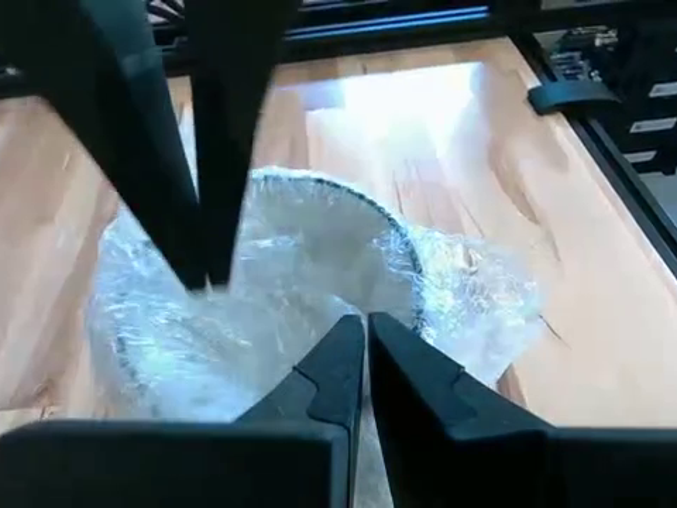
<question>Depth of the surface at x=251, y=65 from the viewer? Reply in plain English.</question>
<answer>The distance from the camera to the surface at x=251, y=65 is 8.8 centimetres.</answer>
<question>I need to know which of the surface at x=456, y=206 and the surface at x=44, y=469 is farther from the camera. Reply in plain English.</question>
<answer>Of the surface at x=456, y=206 and the surface at x=44, y=469, the one with the larger depth is the surface at x=456, y=206.</answer>
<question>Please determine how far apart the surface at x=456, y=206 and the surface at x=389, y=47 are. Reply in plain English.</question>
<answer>From the surface at x=456, y=206 to the surface at x=389, y=47 it is 20.5 centimetres.</answer>
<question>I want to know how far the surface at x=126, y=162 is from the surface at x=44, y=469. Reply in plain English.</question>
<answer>Straight-line distance, the surface at x=126, y=162 to the surface at x=44, y=469: 7.9 centimetres.</answer>
